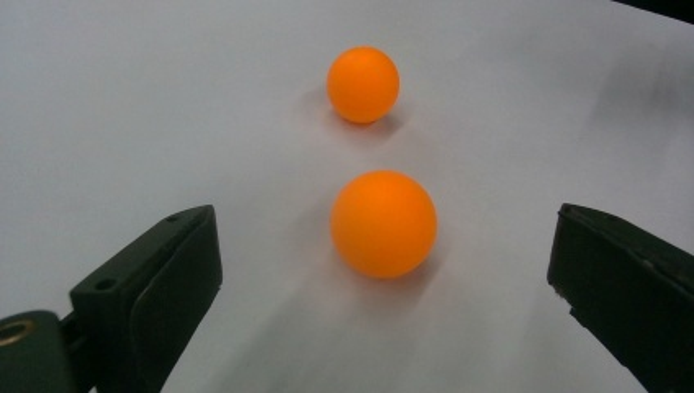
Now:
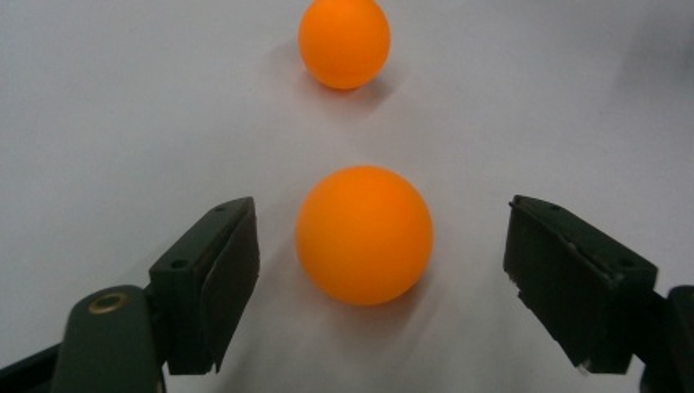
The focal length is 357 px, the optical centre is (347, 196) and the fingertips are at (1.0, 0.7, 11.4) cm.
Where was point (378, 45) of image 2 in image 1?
[390, 87]
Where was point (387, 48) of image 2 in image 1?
[397, 90]
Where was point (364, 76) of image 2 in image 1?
[379, 111]
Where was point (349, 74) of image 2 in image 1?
[367, 110]
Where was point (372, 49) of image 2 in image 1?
[385, 91]
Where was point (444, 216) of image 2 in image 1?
[449, 220]
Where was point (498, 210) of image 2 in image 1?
[495, 215]
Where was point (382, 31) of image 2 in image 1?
[393, 77]
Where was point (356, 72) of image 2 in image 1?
[372, 109]
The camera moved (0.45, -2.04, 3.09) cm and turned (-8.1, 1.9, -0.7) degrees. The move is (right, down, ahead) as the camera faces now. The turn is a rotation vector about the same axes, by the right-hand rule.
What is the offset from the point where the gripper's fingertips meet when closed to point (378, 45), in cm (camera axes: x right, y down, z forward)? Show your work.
In image 1: (390, 87)
Lens distortion: small
Corrected for the turn = (390, 87) rotated by (8.1, -1.9, 0.7) degrees = (382, 30)
Shift in y = 30 − 45 = -15 px
Pixels from centre = 30 − 196 = -166 px
Depth = (focal length × move down − pixels from centre × move ahead) ÷ shift = (357 × (-2.04) − (-166) × 3.09) ÷ (-15) = (-728.28 − (-512.94)) ÷ (-15) = -215.34 ÷ (-15) = 14.4 cm
Right of the camera = (x − centre x) × depth ÷ focal length = (378 − 347) × 14.4 ÷ 357 = 1.3 cm
Down from the camera = (y − centre y) × depth ÷ focal length = (45 − 196) × 14.4 ÷ 357 = -6.1 cm
Offset = (right, down, depth) − fingertips = (1.3, -6.1, 14.4) − (1.0, 0.7, 11.4) = (0.3, -6.8, 3.0) cm
Between the fingers? no
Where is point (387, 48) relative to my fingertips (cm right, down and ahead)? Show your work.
In image 1: (397, 90)
Lens distortion: small
Corrected for the turn = (397, 90) rotated by (8.1, -1.9, 0.7) degrees = (389, 33)
Shift in y = 33 − 48 = -15 px
Pixels from centre = 33 − 196 = -163 px
Depth = (focal length × move down − pixels from centre × move ahead) ÷ shift = (357 × (-2.04) − (-163) × 3.09) ÷ (-15) = (-728.28 − (-503.67)) ÷ (-15) = -224.61 ÷ (-15) = 15.0 cm
Right of the camera = (x − centre x) × depth ÷ focal length = (387 − 347) × 15.0 ÷ 357 = 1.7 cm
Down from the camera = (y − centre y) × depth ÷ focal length = (48 − 196) × 15.0 ÷ 357 = -6.2 cm
Offset = (right, down, depth) − fingertips = (1.7, -6.2, 15.0) − (1.0, 0.7, 11.4) = (0.7, -6.9, 3.6) cm
Between the fingers? no
